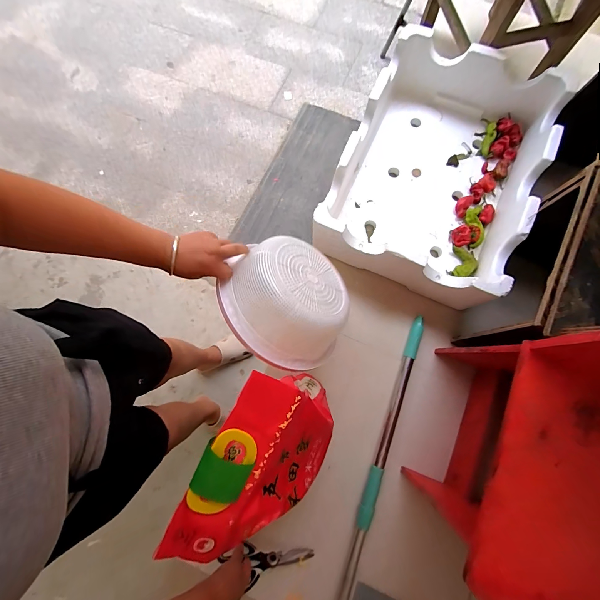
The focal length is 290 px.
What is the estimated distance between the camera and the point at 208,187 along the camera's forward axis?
145.1 cm

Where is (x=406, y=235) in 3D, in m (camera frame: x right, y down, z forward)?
(0.281, -0.171, 0.769)

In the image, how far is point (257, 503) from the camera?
0.39 meters

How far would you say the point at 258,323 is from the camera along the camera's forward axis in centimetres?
49.3

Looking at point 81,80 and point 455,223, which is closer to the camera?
point 455,223

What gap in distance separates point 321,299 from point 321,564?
58.2cm

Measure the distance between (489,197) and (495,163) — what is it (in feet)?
0.32

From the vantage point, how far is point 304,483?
0.48 meters

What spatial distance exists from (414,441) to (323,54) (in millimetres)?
1992

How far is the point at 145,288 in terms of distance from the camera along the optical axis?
4.355ft

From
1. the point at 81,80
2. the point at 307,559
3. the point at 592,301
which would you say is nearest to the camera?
the point at 592,301

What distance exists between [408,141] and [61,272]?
5.096 ft

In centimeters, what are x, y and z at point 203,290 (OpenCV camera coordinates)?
(-44.1, -4.3, 134.0)

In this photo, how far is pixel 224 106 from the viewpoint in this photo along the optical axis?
1532 mm

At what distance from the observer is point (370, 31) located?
1.70 m

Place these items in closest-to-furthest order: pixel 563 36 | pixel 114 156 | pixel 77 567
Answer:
pixel 563 36 → pixel 77 567 → pixel 114 156

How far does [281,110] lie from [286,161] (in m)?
0.31

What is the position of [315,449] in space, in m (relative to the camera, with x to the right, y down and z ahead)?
(0.027, 0.259, 0.505)

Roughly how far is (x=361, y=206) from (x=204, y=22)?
1.79m

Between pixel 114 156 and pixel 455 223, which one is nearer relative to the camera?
pixel 455 223

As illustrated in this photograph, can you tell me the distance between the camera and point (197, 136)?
1522 millimetres

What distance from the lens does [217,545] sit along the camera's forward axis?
357 millimetres

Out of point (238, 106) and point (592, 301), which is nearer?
point (592, 301)
